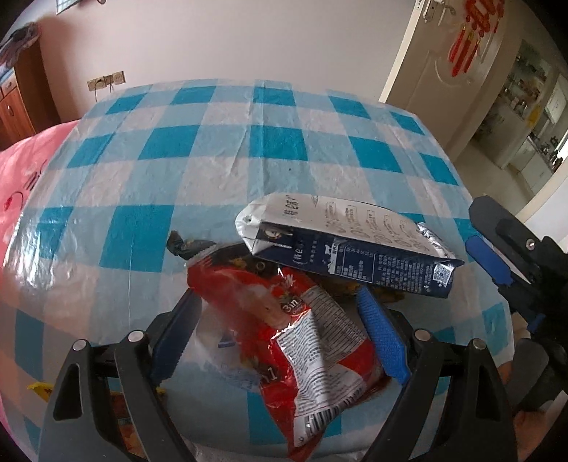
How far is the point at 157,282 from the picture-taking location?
127 mm

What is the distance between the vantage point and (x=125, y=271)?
0.411 ft

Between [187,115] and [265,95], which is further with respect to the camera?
[265,95]

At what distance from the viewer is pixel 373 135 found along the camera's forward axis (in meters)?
0.26

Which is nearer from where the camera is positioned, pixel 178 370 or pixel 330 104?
pixel 178 370

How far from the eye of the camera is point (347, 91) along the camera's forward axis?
45.53 inches

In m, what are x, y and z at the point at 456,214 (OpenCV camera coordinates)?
(0.207, -0.019, 0.209)

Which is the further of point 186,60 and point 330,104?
point 186,60

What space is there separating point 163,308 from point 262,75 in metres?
1.35

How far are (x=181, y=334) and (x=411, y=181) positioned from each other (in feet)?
0.84

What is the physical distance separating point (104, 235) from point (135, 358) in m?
0.13

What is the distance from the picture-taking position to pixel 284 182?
7.32 inches

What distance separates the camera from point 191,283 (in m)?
0.10

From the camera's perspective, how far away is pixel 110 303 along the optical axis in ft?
0.37

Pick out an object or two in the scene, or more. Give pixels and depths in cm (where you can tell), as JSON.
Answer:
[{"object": "crumpled red snack wrapper", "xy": [289, 327], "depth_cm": 8.8}, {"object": "yellow-orange packet", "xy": [122, 422]}, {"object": "white door", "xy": [427, 65], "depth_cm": 63.9}, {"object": "blue-and-white checked tablecloth", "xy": [209, 145], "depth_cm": 19.7}, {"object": "pink cloth", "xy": [13, 182]}]

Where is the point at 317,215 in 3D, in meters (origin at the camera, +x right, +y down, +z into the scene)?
(0.019, -0.009, 0.127)

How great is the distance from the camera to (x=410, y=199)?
20.3cm

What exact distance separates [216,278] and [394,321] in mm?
82
